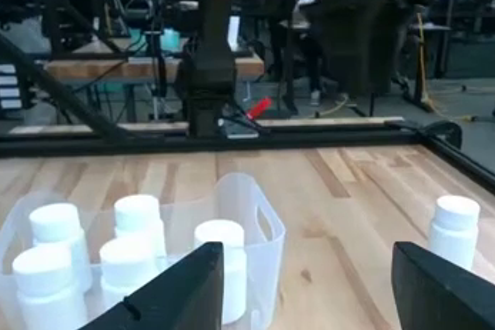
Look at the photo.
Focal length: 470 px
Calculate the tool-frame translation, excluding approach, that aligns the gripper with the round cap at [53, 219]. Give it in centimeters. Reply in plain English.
The sideways and vertical offset from the gripper's axis to the round cap at [53, 219] is 15.0cm left and 6.4cm down.
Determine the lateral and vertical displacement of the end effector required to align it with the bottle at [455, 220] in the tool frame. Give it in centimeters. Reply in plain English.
The alignment correction needed for the bottle at [455, 220] in the gripper's frame is 14.4cm right and 10.6cm down.
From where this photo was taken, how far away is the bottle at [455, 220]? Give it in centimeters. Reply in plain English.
Measured from the camera, the bottle at [455, 220] is 39.2cm away.
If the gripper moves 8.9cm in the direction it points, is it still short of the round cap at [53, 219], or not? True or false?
True
